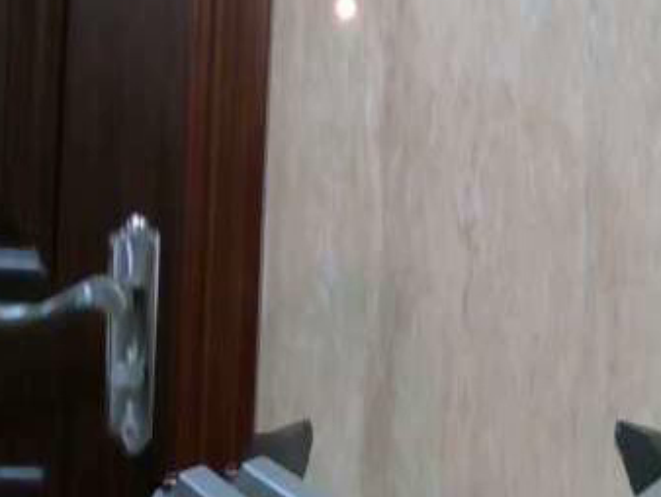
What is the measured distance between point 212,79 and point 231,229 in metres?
0.08

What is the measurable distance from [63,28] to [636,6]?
0.47 meters

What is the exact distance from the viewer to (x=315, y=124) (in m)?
0.47

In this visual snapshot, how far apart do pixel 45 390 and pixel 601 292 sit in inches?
17.97

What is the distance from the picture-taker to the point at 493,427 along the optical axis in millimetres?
469

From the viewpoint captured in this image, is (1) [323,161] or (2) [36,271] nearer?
(1) [323,161]

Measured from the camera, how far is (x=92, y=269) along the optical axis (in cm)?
57.1

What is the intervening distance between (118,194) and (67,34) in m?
0.11

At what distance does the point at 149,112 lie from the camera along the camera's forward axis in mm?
568

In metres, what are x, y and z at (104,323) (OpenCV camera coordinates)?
(-0.185, 0.047, 0.570)

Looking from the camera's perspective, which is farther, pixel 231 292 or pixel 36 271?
pixel 36 271

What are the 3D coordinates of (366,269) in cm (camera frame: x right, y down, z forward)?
(2.8, 1.1, 47.0)

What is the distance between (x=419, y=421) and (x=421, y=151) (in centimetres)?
15.0

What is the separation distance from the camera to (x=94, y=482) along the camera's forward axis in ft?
1.88

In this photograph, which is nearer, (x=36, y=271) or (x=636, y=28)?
(x=636, y=28)

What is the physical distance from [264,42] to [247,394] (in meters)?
0.18

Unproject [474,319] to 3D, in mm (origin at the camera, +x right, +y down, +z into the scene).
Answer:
(108, 40, 468)

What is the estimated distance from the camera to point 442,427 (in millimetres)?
470

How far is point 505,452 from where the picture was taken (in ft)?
1.54

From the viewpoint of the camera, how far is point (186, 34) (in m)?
0.47

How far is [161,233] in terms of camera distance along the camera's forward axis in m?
0.57
